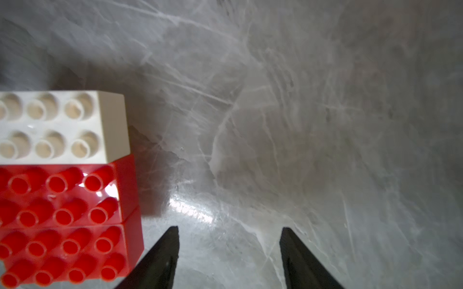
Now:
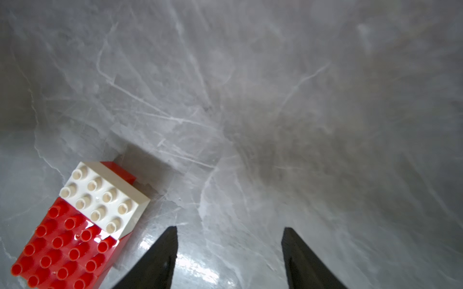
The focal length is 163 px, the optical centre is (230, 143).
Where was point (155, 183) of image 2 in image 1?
[142, 125]
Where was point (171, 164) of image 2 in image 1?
[165, 97]
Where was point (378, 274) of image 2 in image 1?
[420, 235]
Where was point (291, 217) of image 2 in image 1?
[333, 174]
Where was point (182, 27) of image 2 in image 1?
out of view
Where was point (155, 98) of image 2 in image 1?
out of view
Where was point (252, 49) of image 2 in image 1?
out of view
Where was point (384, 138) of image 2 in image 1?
out of view
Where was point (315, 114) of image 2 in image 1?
[395, 22]
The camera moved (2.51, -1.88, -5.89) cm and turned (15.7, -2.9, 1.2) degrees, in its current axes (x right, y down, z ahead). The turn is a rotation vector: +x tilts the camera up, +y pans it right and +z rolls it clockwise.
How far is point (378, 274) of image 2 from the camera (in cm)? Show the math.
Match in image 1: (420, 235)
Lens distortion: small, but non-square pixels can throw off triangulation
Depth by eye ~ 17.2 cm
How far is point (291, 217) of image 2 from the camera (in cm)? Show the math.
Match in image 1: (333, 174)
Lens distortion: small, but non-square pixels can throw off triangulation
Depth by eye ~ 17.5 cm
